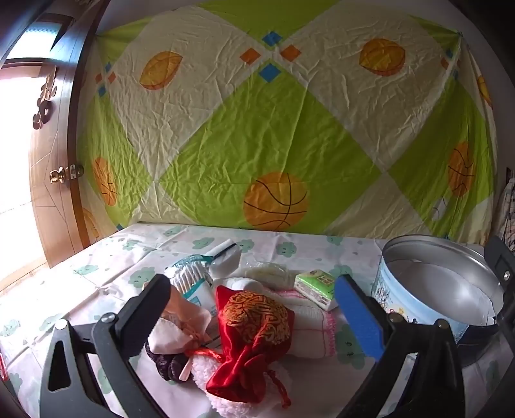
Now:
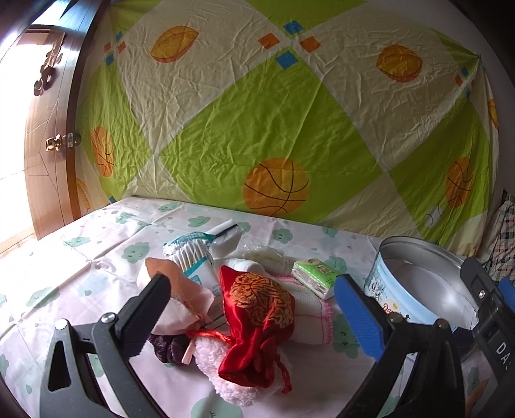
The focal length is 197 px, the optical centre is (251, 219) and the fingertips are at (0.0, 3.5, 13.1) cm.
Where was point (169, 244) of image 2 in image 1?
[170, 267]
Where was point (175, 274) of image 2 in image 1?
[175, 296]
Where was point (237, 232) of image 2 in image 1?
[236, 251]
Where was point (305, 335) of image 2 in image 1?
[305, 349]
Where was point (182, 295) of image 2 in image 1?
[181, 316]
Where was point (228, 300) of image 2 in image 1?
[221, 319]
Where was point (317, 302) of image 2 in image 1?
[319, 314]
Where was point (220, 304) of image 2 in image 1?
[219, 324]
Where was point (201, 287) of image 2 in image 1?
[200, 308]
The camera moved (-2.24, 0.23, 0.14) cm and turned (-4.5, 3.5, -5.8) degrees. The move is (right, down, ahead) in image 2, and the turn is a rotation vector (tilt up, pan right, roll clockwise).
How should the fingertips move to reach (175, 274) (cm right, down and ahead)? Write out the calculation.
Same point in image 1: (175, 296)
Lens distortion: too large to triangulate
Depth ≈ 17.6 cm
Right of the camera ≈ -7.4 cm
Down from the camera ≈ 5.3 cm
Offset = (right, down, depth) - fingertips = (-7.4, 5.3, 17.6) - (0.0, 3.5, 13.1) = (-7.4, 1.8, 4.5) cm
Between the fingers? no
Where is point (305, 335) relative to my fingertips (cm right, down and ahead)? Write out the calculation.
Same point in image 1: (305, 349)
Lens distortion: significant, but it mostly cancels in the depth
Without the rotation = (305, 349) rotated by (4.5, -3.5, 5.8) degrees = (278, 330)
Parallax in x = 278 - 305 = -27 px
Pixels from centre = 278 - 251 = 27 px
Depth = (focal length * move right - pixels from centre * move ahead) / parallax = (197 * (-2.24) - 27 * 0.14) / (-27) = (-441.28 - 3.78) / (-27) = -445.06 / (-27) = 16.5 cm
Right of the camera ≈ 5.3 cm
Down from the camera ≈ 11.4 cm
Offset = (right, down, depth) - fingertips = (5.3, 11.4, 16.5) - (0.0, 3.5, 13.1) = (5.3, 7.9, 3.4) cm
Between the fingers? no
